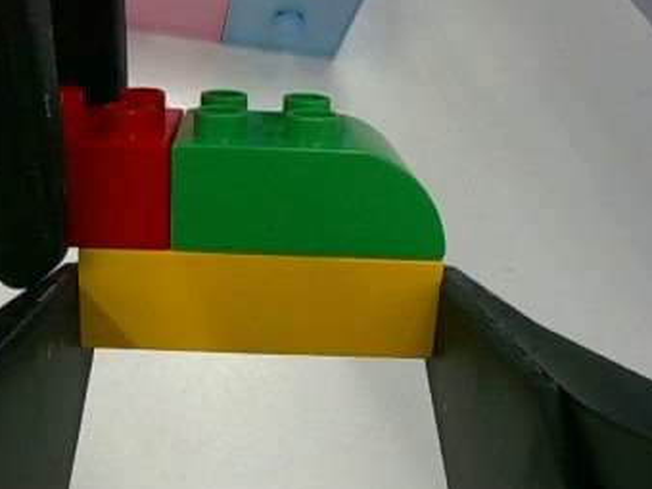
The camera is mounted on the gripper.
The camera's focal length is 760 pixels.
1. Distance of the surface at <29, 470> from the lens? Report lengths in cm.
Its depth is about 10.7 centimetres.
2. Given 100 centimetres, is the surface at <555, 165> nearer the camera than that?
Yep
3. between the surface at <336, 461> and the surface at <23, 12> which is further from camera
It would be the surface at <336, 461>.
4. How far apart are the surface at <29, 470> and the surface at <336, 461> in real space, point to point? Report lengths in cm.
About 31.0 centimetres apart.
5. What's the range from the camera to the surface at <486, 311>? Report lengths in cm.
About 11.7 centimetres from the camera.
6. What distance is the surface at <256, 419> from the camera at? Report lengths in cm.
Its depth is about 39.9 centimetres.
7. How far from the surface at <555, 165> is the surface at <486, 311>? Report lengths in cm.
Looks like 39.8 centimetres.
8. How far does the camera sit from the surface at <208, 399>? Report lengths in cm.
It's about 39.5 centimetres away.
